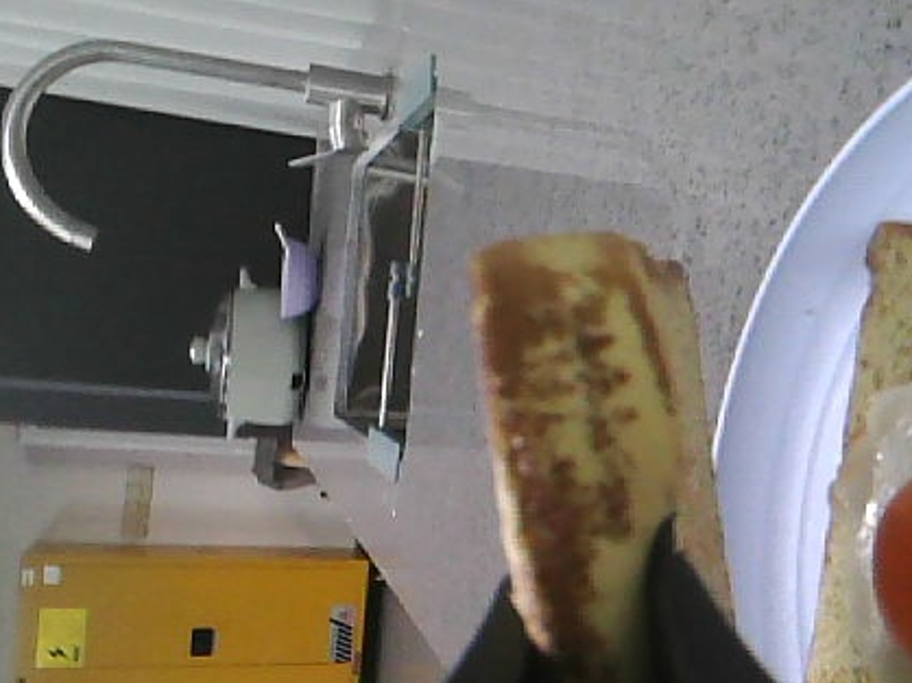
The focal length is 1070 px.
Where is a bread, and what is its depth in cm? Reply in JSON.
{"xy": [585, 321], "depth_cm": 11.0}
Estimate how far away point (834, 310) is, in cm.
27.6
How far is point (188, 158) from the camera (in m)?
2.014
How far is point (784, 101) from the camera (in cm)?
35.2
